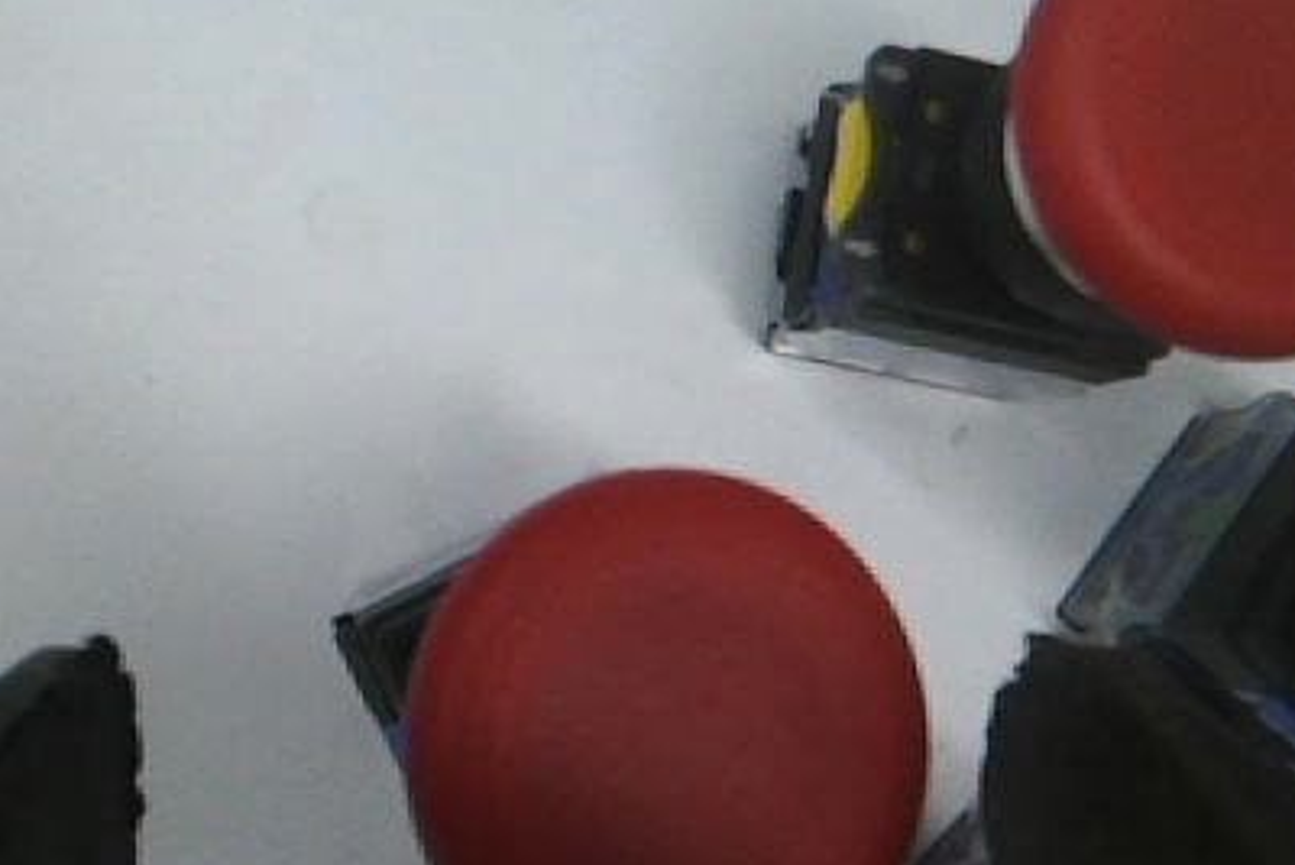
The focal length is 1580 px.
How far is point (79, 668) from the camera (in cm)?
11.4
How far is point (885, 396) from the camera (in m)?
0.198
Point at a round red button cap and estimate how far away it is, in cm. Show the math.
Position in the image: (671, 707)
Endpoints: (412, 745), (924, 745)
Size in pixels = 924 - 412 = 512 px
Physical size ≈ 3.7 cm
Distance = focal length · physical size / size in pixels = 1580 · 3.7 / 512 = 11.4 cm
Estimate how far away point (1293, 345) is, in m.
0.126
